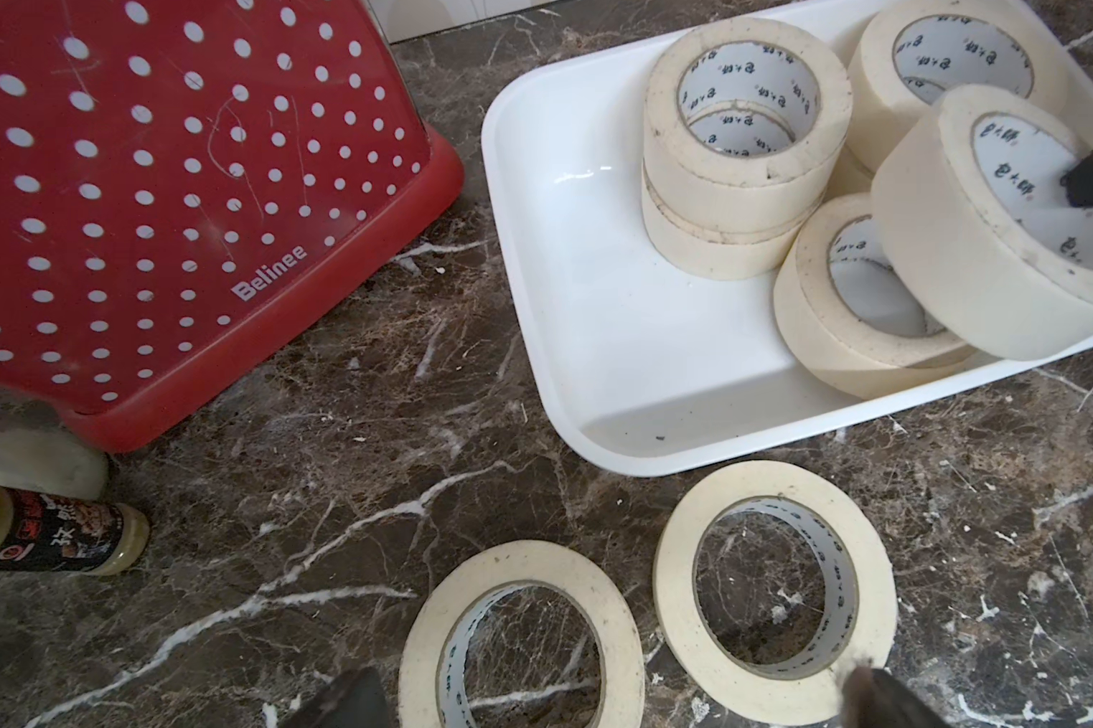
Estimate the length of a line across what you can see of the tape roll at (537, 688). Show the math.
True span ≈ 11.4 cm
Endpoints: (398, 688), (644, 688)
Apparent span = 644 − 398 = 246 px
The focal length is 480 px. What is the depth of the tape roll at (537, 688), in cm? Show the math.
Distance = focal length × true span ÷ apparent span = 480 × 11.4 ÷ 246 = 22.2 cm
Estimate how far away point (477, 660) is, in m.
0.261
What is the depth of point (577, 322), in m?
0.319
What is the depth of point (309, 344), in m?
0.323
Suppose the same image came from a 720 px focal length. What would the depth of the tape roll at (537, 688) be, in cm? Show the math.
Distance = focal length × true span ÷ apparent span = 720 × 11.4 ÷ 246 = 33.4 cm
